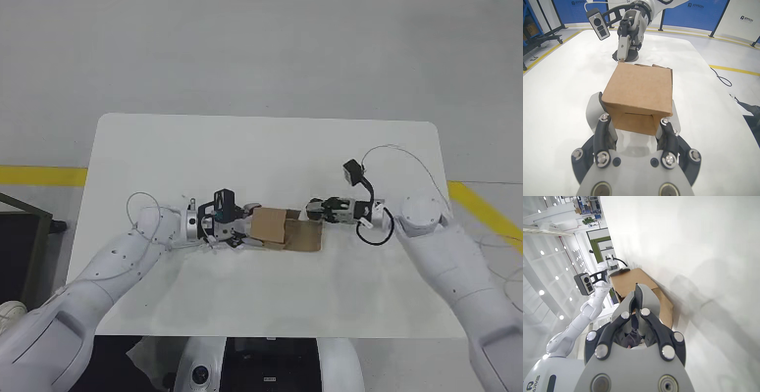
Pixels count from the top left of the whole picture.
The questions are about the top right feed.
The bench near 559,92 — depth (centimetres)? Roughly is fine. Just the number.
20
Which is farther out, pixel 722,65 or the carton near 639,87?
pixel 722,65
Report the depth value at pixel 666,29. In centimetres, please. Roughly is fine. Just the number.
246
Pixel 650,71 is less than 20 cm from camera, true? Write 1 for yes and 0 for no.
1
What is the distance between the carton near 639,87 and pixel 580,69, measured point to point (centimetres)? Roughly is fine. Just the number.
24
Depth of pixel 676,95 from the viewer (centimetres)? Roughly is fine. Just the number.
22
